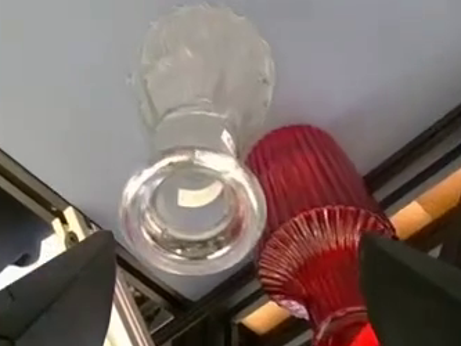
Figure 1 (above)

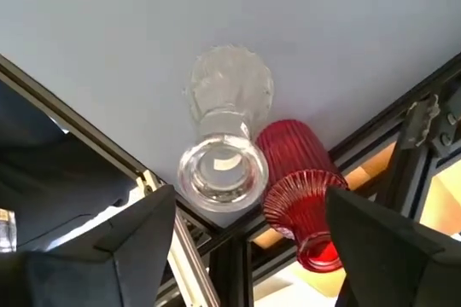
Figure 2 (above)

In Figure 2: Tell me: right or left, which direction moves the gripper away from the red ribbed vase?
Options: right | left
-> left
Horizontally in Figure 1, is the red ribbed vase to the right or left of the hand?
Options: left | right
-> right
